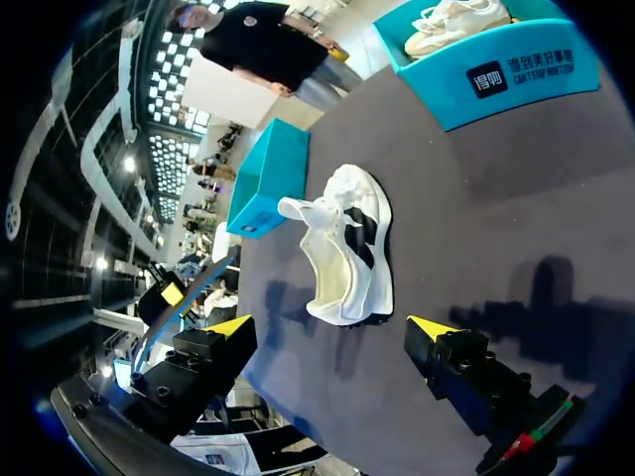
Comparing the surface at 494,205 with the surface at 408,246, the object at greater depth is the surface at 408,246.
The distance between the camera and the surface at 366,200 comes out to 12.9 in.
Measured from the camera, the surface at 381,344 is 11.9 in away.
Along the camera's viewing axis, the surface at 172,138 is 193.0 in out.
